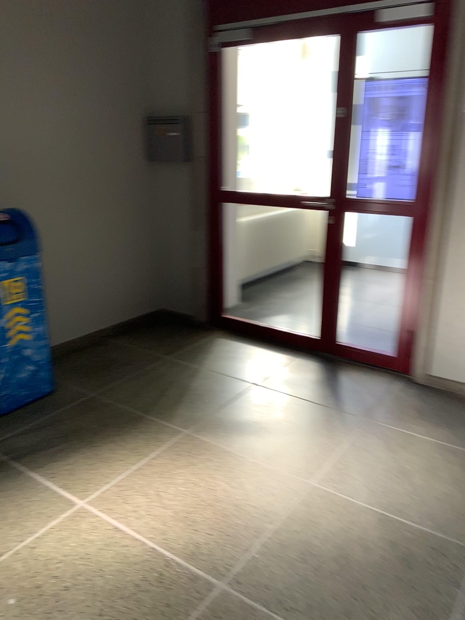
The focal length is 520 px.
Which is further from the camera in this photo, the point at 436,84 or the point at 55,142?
the point at 55,142

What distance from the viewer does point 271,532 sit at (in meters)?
1.99

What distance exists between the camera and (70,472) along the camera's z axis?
235 centimetres

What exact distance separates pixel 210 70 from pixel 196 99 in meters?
0.23

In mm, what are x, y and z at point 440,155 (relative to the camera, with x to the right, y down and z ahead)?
(1155, -854, 2877)

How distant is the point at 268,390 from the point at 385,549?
4.40 feet

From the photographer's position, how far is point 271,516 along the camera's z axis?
209 cm

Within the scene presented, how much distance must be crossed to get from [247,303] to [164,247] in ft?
3.46

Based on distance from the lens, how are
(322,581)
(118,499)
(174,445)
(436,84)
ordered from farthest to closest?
1. (436,84)
2. (174,445)
3. (118,499)
4. (322,581)

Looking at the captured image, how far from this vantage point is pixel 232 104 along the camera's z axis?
4051mm

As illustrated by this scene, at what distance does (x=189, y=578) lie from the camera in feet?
5.83

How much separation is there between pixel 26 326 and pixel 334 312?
202 cm

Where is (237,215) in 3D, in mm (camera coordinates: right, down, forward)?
(34, -804, 4484)

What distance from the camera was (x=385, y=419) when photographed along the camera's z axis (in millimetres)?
2824

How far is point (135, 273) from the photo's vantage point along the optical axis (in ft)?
13.7

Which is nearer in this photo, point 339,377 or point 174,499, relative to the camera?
point 174,499

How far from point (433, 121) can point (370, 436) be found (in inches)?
69.3

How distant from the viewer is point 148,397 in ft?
9.99

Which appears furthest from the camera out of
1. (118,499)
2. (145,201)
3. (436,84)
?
(145,201)

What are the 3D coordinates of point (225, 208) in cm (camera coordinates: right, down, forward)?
(-7, -80, 416)

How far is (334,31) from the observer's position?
3.11 m

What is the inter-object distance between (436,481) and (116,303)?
2662 mm

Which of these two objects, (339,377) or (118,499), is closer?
(118,499)
